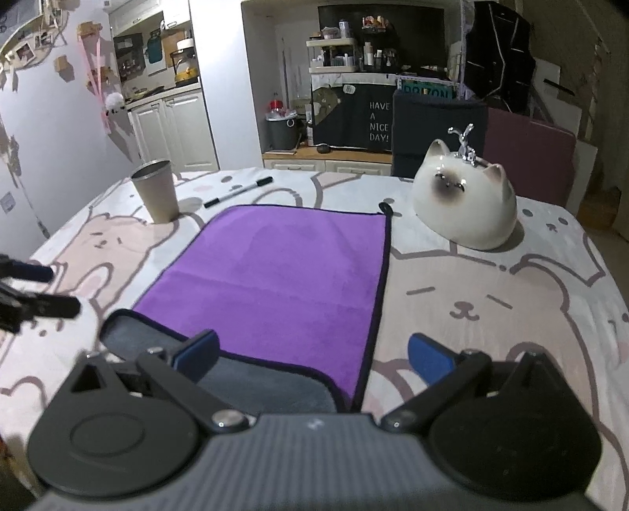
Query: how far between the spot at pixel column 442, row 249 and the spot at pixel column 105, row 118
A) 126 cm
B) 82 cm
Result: A)
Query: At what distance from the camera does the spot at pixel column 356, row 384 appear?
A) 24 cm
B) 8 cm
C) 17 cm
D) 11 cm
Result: A)
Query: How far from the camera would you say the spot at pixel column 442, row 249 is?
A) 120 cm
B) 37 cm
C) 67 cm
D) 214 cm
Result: B)
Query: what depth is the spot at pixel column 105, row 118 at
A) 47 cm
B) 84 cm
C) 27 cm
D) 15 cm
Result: B)
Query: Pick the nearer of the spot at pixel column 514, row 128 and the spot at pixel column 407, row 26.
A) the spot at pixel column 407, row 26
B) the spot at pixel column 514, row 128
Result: B)
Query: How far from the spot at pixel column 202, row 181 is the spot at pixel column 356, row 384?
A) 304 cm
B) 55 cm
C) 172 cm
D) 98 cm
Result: B)
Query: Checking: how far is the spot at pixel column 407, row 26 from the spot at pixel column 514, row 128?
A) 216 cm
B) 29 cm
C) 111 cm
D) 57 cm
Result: C)
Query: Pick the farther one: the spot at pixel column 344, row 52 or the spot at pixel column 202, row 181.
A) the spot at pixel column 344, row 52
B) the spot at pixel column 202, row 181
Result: A)
